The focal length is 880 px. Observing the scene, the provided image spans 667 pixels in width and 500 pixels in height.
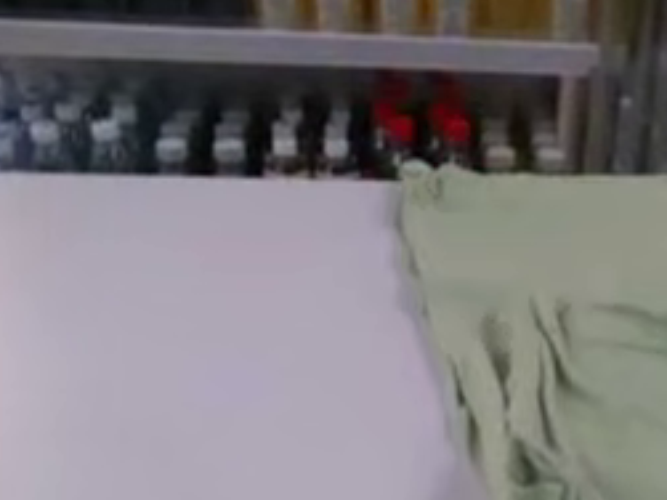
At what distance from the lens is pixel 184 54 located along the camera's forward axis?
1138mm

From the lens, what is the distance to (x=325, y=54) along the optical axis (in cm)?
112.3

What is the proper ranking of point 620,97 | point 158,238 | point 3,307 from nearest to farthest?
point 3,307 < point 158,238 < point 620,97

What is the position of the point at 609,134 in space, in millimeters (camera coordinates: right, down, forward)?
(353, -149, 1098)

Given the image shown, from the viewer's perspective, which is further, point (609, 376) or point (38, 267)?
point (38, 267)

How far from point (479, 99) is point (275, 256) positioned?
1.02m

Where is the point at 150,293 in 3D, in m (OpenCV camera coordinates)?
(-0.069, 0.018, 0.357)

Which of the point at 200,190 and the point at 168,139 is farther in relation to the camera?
the point at 168,139

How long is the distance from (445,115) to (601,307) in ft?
2.91

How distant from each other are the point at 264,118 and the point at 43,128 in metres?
0.29

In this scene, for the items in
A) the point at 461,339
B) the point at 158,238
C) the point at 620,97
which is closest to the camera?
the point at 461,339

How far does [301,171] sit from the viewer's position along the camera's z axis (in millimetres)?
1194

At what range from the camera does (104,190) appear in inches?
17.76

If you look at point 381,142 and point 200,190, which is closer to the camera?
point 200,190

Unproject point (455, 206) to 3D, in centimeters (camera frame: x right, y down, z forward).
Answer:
(6.0, -2.1, 42.3)

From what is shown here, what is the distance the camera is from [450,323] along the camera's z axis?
32.2 centimetres

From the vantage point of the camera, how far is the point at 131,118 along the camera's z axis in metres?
1.25

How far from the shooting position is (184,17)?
3.749ft

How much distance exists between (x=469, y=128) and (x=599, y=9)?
10.08 inches

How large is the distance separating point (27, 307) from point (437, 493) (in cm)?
18.0

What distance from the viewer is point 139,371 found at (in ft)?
1.01

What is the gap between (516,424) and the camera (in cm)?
25.7

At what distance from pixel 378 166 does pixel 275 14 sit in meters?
0.23
